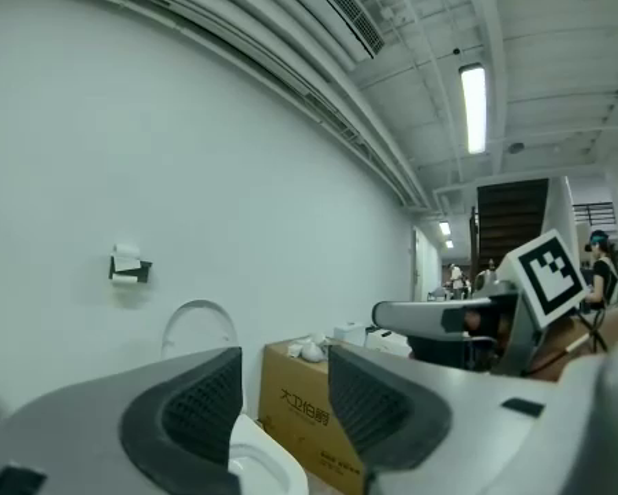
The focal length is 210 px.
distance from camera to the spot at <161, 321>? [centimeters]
81.0

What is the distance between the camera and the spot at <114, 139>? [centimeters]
64.8

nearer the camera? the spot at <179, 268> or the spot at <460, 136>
spot at <179, 268>

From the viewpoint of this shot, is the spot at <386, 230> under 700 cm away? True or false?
true

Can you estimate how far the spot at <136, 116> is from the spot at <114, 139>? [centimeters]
17.3

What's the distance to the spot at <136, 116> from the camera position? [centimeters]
71.3

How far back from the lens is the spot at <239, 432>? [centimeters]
65.0

